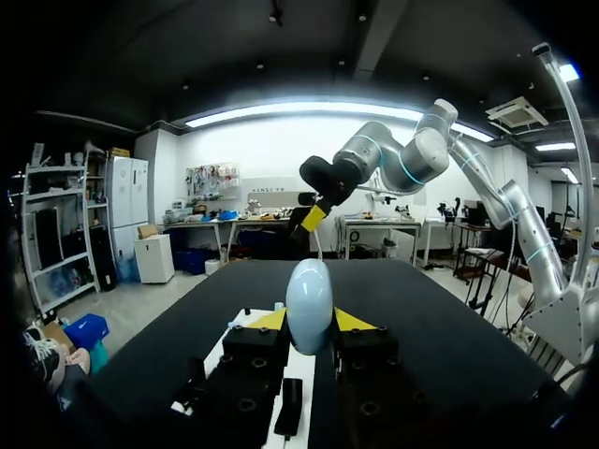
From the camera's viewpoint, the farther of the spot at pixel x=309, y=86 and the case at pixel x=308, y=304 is the spot at pixel x=309, y=86.
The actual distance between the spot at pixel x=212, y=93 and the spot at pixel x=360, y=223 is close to 3.1 meters.
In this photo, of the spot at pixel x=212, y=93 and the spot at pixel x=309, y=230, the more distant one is the spot at pixel x=212, y=93.
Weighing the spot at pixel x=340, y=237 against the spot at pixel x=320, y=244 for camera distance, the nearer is the spot at pixel x=340, y=237.
